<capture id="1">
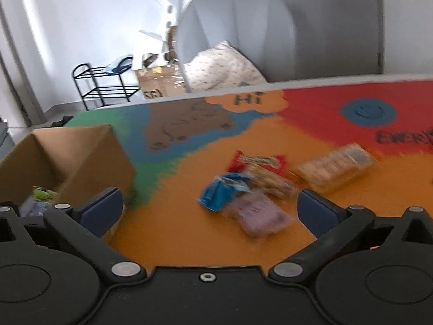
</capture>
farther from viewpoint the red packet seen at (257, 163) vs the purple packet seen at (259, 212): the red packet
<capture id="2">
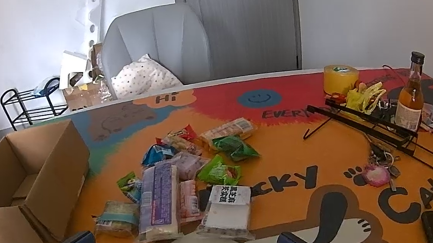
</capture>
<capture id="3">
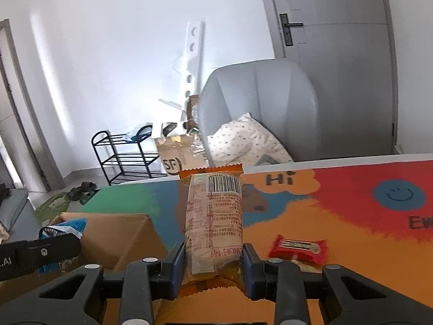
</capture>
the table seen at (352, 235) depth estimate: 32.9 cm
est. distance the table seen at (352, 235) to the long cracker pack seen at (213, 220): 27.1 cm
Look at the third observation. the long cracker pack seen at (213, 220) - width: 3.0 cm
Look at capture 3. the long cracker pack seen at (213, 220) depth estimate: 14.0 cm
